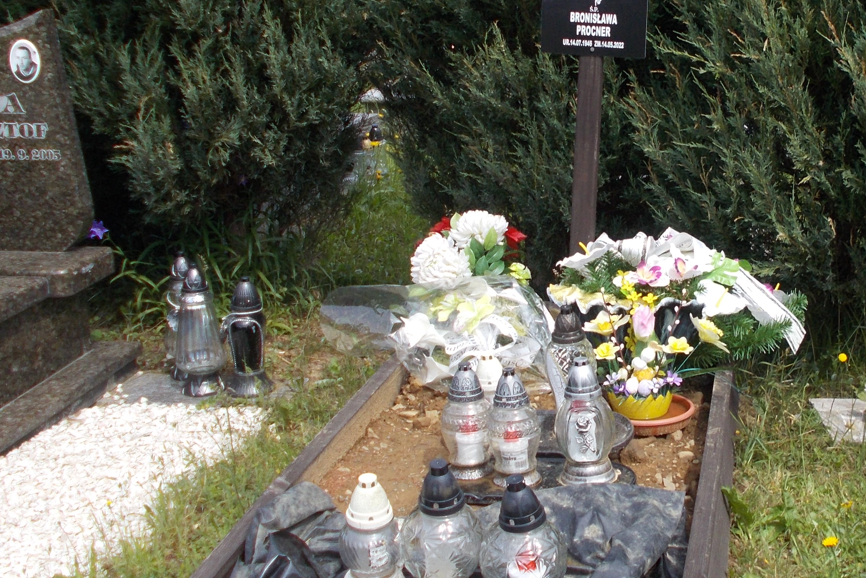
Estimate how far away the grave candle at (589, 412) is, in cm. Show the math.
Opposite edges: (581, 356), (585, 483)
Real size ≈ 27.3 cm
Apparent size = √((585 - 581)² + (483 - 356)²) = 127 px
Focal length ≈ 1300 px
Distance from the camera = focal length × real size / apparent size = 1300 × 27.3 / 127 = 279.4 cm
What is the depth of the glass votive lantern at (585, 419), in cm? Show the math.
Opposite edges: (582, 357), (587, 483)
Real size ≈ 27.3 cm
Apparent size = √((587 - 582)² + (483 - 357)²) = 126 px
Distance from the camera = focal length × real size / apparent size = 1300 × 27.3 / 126 = 281.7 cm
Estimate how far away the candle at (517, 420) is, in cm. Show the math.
Opposite edges: (505, 368), (505, 483)
Real size ≈ 24.8 cm
Apparent size = 483 - 368 = 115 px
Distance from the camera = focal length × real size / apparent size = 1300 × 24.8 / 115 = 280.3 cm
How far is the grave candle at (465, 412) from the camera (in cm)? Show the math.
Opposite edges: (464, 360), (466, 481)
Real size ≈ 26.0 cm
Apparent size = √((466 - 464)² + (481 - 360)²) = 121 px
Distance from the camera = focal length × real size / apparent size = 1300 × 26.0 / 121 = 279.3 cm
